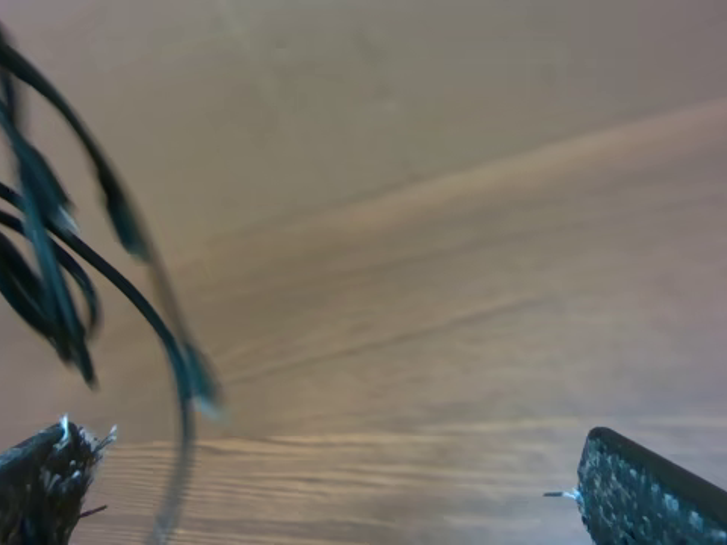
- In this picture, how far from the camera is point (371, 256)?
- About 58.1cm.
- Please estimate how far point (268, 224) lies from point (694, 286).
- Around 55.5cm, point to point.
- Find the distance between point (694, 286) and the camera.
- Roughly 37.7cm from the viewpoint.
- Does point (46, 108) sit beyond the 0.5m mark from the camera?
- Yes
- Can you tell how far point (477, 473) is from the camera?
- 33.9cm, roughly.
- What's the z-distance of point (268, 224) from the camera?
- Approximately 75.8cm.
